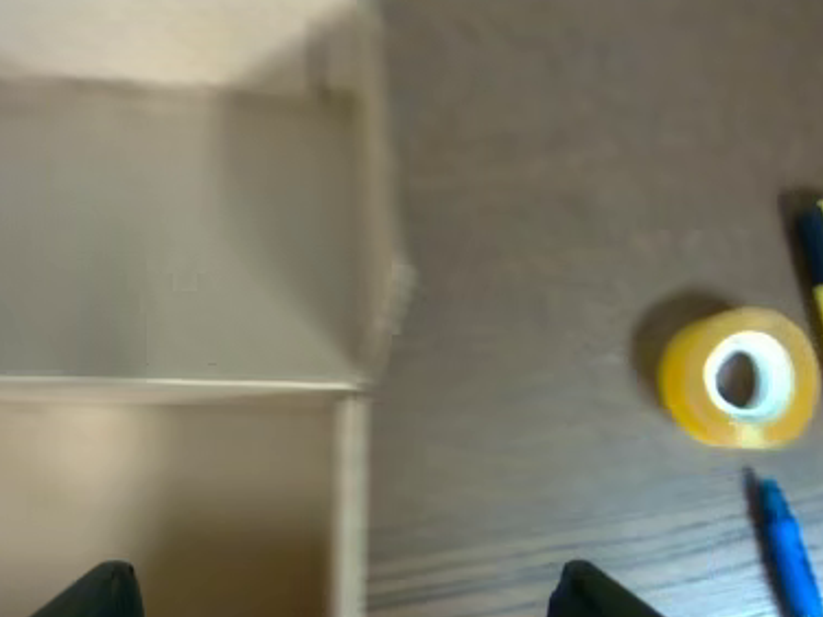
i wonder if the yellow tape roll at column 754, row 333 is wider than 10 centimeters No
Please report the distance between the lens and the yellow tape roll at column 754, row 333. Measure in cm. 27.7
